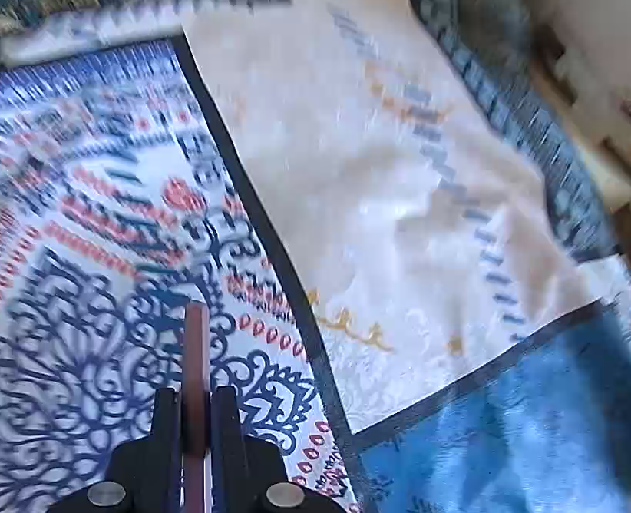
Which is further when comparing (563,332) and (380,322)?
(563,332)

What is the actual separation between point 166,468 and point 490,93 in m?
0.28

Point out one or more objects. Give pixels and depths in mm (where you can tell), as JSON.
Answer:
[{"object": "patterned cloth", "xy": [13, 282], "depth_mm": 136}, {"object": "thin pinkish-brown chopstick", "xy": [195, 359]}]

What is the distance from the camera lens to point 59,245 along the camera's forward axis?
14.7 cm

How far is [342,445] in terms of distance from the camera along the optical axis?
6.15 inches

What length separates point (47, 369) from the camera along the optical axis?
130mm

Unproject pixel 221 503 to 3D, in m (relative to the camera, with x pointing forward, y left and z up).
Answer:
(0.074, 0.015, -0.044)

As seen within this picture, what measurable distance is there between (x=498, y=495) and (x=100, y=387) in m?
0.16

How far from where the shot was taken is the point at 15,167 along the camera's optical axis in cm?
15.1

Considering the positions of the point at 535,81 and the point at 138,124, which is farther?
the point at 535,81

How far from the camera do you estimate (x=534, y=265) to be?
0.725 feet

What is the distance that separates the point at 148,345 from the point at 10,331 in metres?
0.05

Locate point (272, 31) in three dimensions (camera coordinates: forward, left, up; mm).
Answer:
(225, 17, 116)

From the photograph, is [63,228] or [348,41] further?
[348,41]

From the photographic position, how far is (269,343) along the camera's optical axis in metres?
0.16

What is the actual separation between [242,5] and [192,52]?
0.05 meters

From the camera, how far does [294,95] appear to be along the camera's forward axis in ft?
0.69

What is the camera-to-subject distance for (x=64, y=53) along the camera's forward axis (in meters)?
0.18
